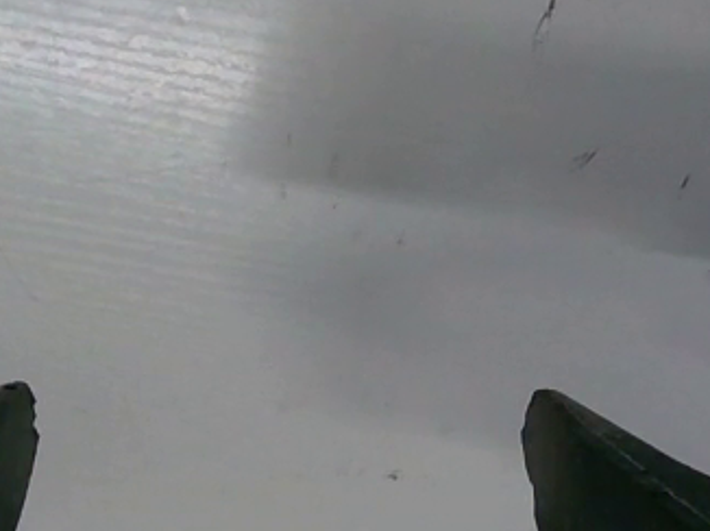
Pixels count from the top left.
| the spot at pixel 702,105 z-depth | 16.5 centimetres |
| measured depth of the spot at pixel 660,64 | 16.2 centimetres |
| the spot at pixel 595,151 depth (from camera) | 17.3 centimetres |
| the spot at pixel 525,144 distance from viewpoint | 17.5 centimetres |
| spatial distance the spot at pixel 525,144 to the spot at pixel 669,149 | 2.7 centimetres |
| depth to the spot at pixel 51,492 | 25.6 centimetres |
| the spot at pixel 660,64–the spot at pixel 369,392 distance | 10.1 centimetres |
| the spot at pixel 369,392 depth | 21.4 centimetres |
